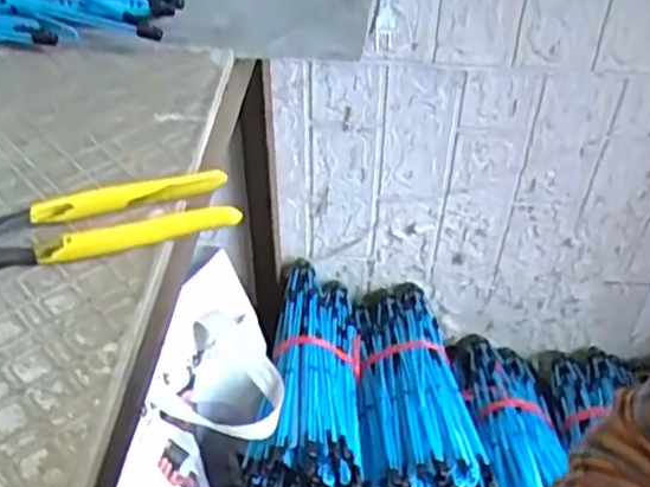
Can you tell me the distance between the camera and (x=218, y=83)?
0.53m

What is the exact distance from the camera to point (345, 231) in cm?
93.6

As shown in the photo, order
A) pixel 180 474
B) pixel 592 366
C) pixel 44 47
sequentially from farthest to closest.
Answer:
pixel 592 366
pixel 180 474
pixel 44 47

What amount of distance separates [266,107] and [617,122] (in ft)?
1.16

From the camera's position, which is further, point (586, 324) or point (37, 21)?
point (586, 324)

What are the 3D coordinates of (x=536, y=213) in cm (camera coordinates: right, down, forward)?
(24.2, -3.3, 86.7)

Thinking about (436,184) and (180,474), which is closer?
(180,474)

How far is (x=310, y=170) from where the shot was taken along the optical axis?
0.88 m

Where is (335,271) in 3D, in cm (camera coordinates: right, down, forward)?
(1.4, 3.7, 97.4)

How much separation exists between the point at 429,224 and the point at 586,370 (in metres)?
0.28

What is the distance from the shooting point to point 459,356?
1026 millimetres

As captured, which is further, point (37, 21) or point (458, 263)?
point (458, 263)

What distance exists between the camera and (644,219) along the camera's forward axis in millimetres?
848

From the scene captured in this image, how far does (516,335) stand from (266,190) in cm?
40.2

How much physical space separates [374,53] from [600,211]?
0.32 metres

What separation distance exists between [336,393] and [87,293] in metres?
0.45

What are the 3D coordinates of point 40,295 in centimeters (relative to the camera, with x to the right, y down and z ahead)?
(-14.3, 2.6, 37.9)

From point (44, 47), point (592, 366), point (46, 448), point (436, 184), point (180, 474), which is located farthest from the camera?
point (592, 366)

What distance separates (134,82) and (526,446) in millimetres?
585

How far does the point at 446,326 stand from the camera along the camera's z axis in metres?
1.01

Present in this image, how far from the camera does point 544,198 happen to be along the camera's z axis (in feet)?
2.79

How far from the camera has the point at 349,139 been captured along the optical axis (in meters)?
0.84

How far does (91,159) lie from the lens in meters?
0.47
